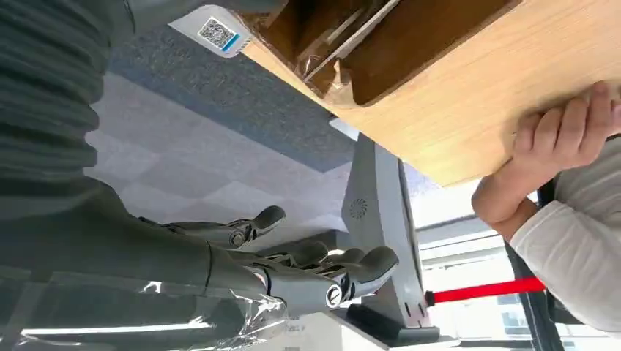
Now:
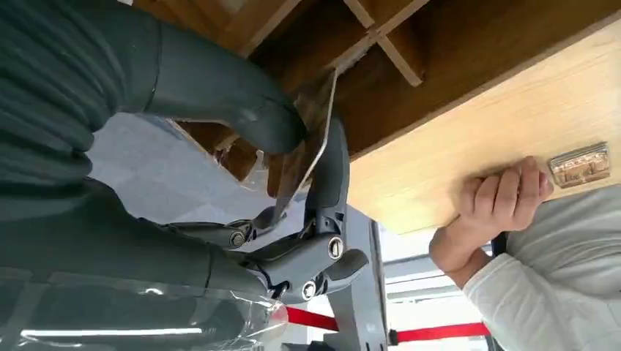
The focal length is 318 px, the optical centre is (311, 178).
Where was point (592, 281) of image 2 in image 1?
out of view
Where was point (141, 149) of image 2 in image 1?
[167, 130]
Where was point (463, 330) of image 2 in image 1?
[498, 289]
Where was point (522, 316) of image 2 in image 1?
[578, 263]
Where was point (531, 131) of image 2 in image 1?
[606, 48]
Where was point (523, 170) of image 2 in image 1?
[591, 98]
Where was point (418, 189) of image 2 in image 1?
[468, 132]
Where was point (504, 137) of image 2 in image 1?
[573, 59]
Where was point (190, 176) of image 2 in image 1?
[216, 154]
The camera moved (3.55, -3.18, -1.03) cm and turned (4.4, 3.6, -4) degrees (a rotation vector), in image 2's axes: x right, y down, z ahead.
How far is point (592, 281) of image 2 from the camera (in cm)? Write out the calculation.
Same point in image 1: out of view, so can't triangulate
Depth by eye ≈ 58.7 cm
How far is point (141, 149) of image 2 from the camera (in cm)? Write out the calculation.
Same point in image 1: (167, 130)
Lens distortion: small
Corrected for the turn = (167, 130) rotated by (-4.4, -3.6, 4) degrees = (147, 143)
Parallax in x = 147 - 141 = 6 px, too small to triangulate
Depth by eye ≈ 172.0 cm
